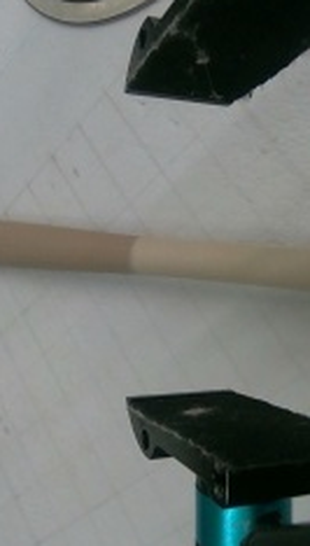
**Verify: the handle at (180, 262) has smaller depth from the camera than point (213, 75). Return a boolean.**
False

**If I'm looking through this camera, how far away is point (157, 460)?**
7.9 inches

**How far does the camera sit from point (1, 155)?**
10.1 inches

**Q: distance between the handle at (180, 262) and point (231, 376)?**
1.9 inches

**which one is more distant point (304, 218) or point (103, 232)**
Point (103, 232)

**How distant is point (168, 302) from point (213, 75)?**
4.5 inches

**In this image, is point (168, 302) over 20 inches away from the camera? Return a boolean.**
False

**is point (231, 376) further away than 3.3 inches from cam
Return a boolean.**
True

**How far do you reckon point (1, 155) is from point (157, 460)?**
6.5 inches

